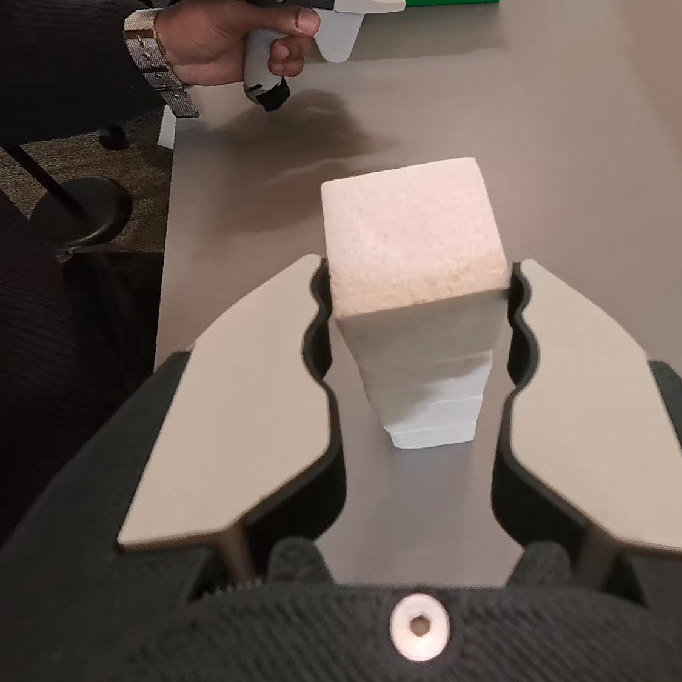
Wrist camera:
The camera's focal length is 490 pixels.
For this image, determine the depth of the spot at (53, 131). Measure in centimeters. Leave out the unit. 42
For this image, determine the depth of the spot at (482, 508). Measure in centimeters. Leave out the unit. 29
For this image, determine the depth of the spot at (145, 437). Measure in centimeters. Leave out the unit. 8
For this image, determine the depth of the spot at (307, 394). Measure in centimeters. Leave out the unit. 9
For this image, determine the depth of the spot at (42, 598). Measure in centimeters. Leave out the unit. 7
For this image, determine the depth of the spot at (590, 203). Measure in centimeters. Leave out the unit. 35
